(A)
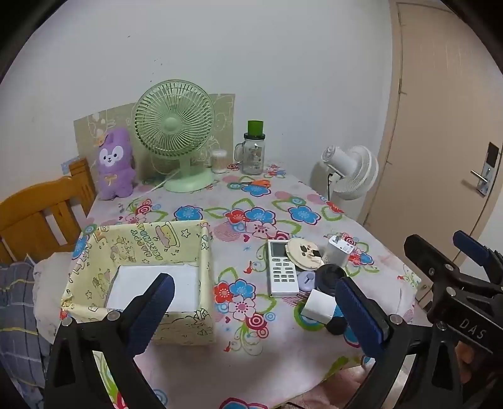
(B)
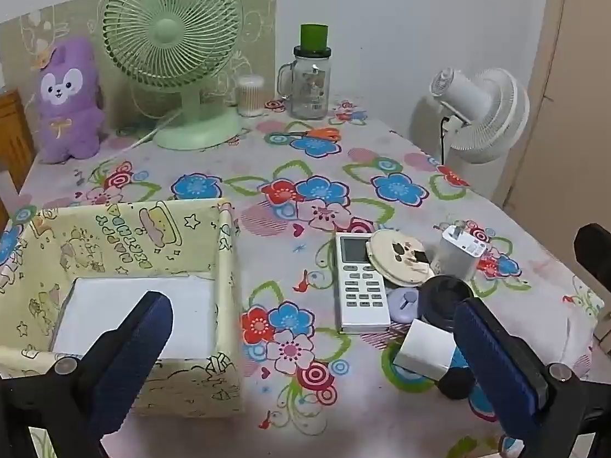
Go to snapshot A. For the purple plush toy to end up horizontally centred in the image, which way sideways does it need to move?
Right.
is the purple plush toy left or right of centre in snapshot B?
Left.
